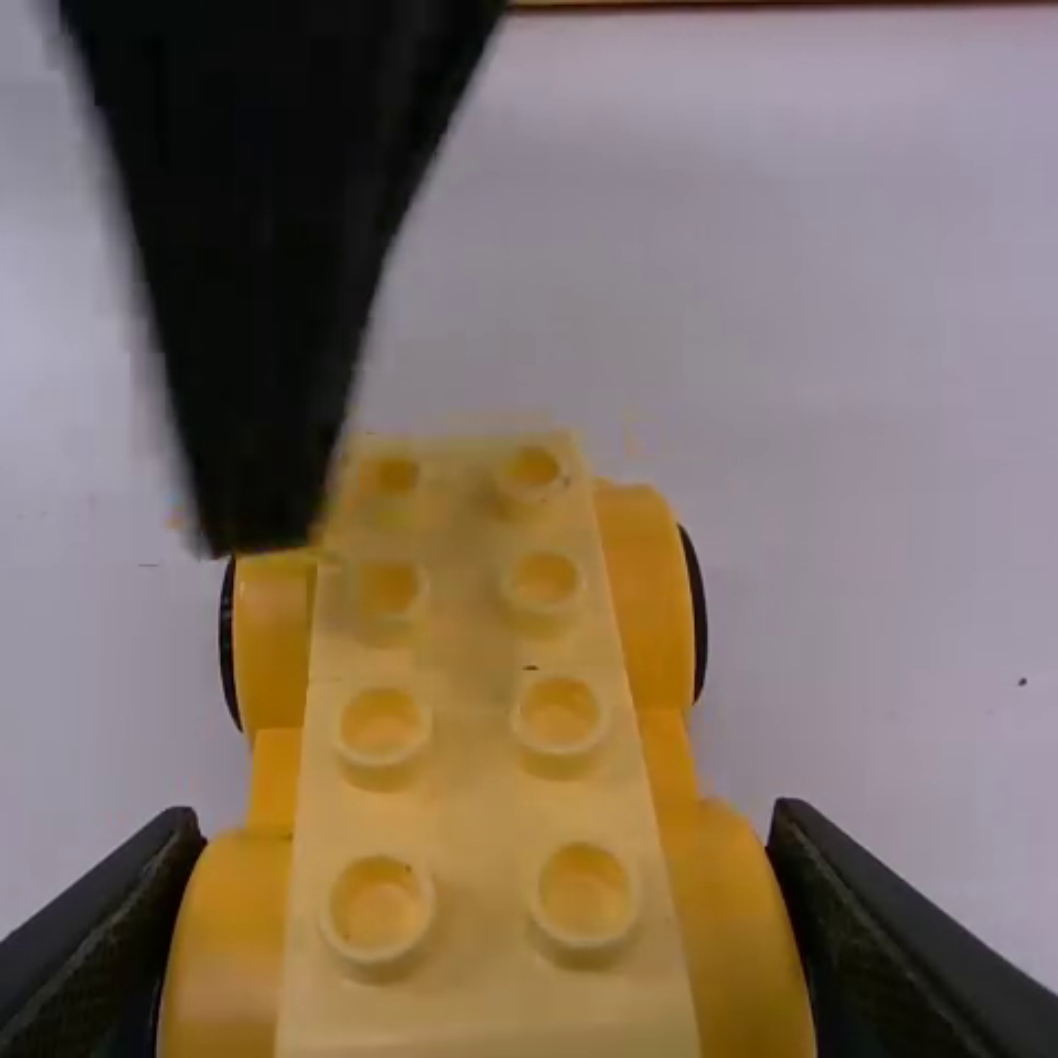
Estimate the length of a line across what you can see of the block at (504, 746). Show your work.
Real size ≈ 3.1 cm
Opposite edges: (303, 746), (640, 746)
Size in the image = 640 - 303 = 337 px
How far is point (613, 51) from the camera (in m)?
0.31
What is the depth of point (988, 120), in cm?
26.0
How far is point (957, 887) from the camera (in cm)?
10.7
